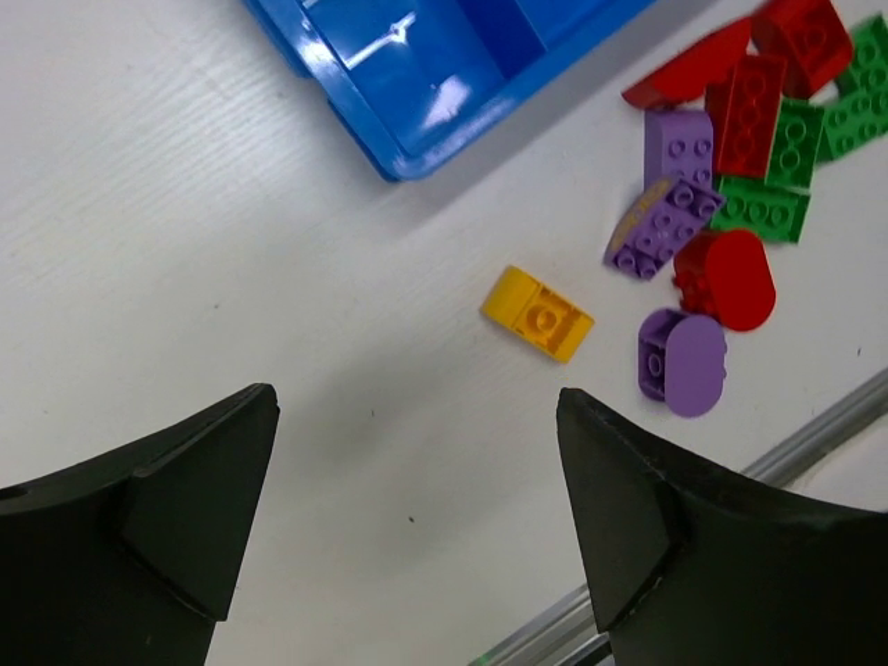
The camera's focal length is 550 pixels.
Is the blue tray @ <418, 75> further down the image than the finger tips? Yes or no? No.
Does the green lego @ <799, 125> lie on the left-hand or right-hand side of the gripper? Right.
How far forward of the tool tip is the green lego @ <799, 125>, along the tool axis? 213 mm.
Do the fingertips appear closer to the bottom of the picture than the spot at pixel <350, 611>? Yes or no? No.
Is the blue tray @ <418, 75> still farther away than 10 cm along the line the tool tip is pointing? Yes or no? Yes.
